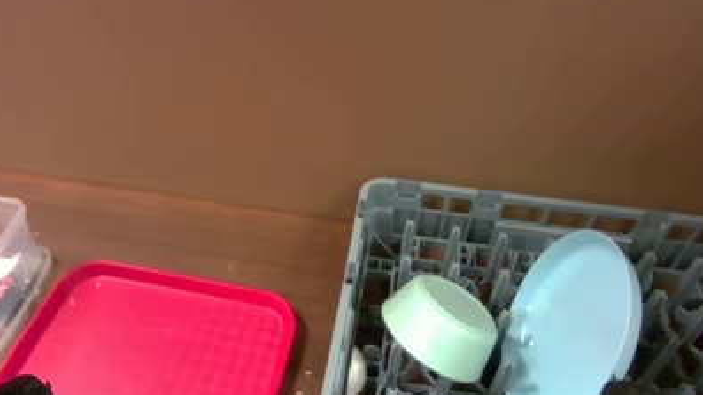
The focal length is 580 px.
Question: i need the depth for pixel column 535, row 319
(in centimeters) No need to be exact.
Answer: 60 centimeters.

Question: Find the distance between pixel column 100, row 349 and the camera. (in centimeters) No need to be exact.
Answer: 63 centimeters.

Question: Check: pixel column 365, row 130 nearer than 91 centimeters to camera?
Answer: yes

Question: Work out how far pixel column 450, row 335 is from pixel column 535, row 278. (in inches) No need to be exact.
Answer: About 5 inches, straight-line.

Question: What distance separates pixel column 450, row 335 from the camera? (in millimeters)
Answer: Maybe 536 millimeters.

